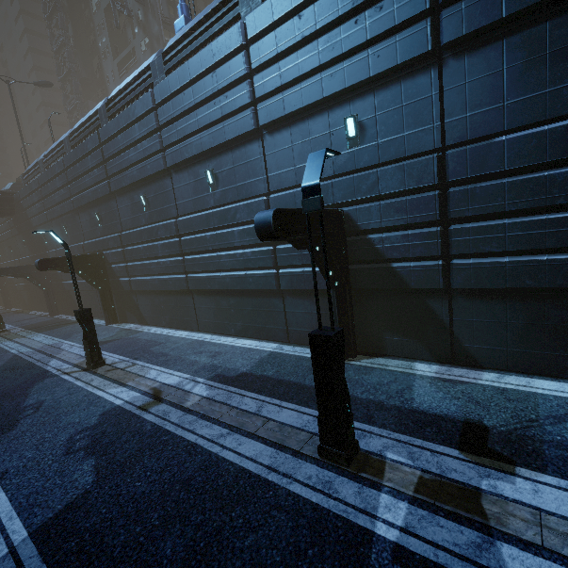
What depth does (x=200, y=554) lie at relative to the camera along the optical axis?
166 inches

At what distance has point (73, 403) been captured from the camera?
377 inches

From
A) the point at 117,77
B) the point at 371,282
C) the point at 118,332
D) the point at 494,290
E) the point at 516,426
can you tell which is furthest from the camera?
the point at 117,77

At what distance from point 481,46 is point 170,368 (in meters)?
13.2

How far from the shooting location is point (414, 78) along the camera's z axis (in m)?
7.95

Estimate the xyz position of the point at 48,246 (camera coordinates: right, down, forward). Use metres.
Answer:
(-21.17, -3.37, 27.67)

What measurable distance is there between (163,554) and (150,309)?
52.6ft

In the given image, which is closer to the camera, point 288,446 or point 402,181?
point 288,446

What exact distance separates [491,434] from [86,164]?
24175mm

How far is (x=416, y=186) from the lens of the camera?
26.9 feet

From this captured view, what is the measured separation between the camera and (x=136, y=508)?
5.18 meters

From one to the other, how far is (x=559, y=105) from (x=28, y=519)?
42.9 ft

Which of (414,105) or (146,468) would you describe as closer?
(146,468)

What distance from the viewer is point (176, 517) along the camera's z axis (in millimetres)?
4878

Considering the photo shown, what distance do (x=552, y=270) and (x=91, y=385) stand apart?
46.4 ft

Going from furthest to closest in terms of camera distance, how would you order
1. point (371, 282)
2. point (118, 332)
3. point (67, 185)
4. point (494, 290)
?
point (67, 185)
point (118, 332)
point (371, 282)
point (494, 290)

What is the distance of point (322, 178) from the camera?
10184 mm

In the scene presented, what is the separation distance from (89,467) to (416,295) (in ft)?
30.1

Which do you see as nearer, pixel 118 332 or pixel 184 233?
pixel 184 233

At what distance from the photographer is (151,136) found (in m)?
15.3

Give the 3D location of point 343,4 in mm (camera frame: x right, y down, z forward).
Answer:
(1667, -7796, 8488)

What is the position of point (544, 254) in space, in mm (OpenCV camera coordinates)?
(6067, -674, 6881)

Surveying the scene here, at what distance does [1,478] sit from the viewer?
6.47m
